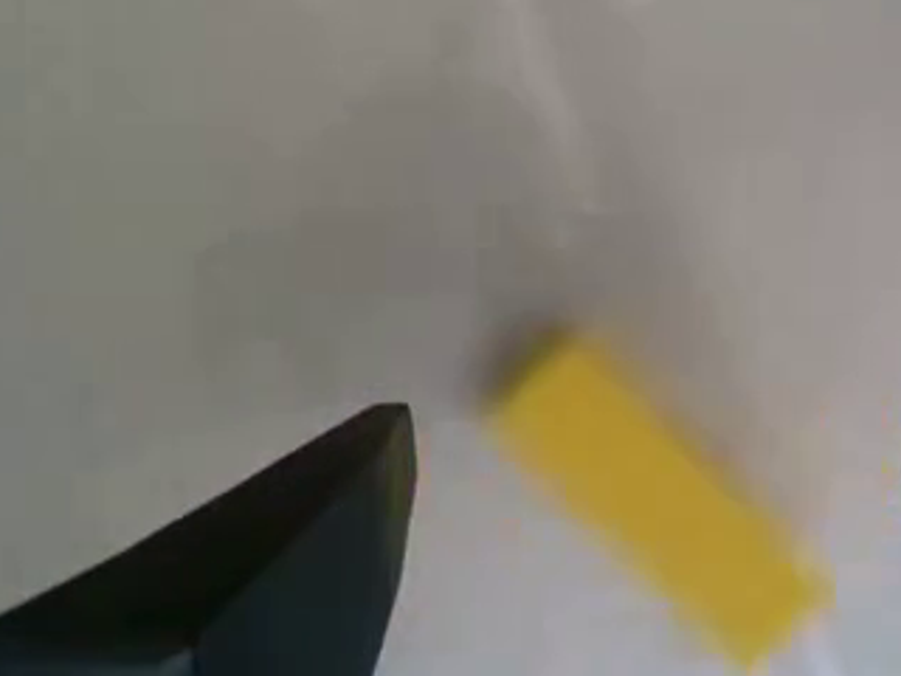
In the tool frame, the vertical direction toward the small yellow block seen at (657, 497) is down.
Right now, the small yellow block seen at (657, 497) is 6.9 centimeters from the gripper tips.
